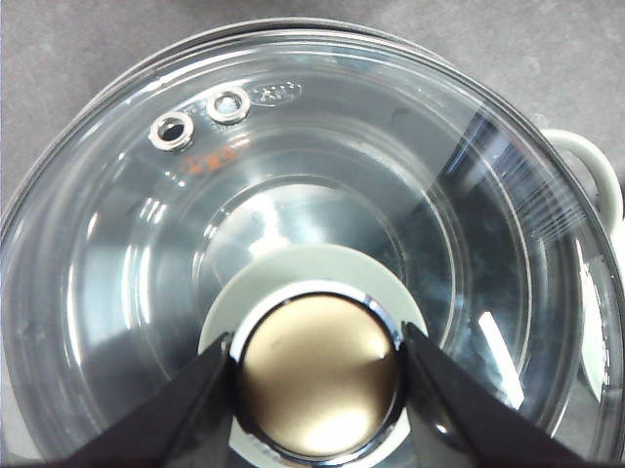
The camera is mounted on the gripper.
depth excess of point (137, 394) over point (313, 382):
11.6 cm
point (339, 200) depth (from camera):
28.6 cm
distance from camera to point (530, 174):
18.7 cm
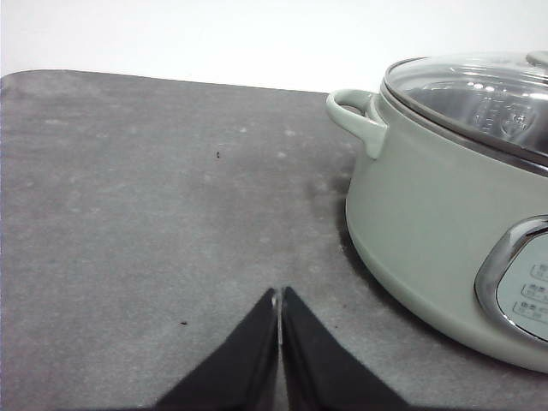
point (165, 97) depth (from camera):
62.0 cm
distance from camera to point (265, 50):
68.7 cm
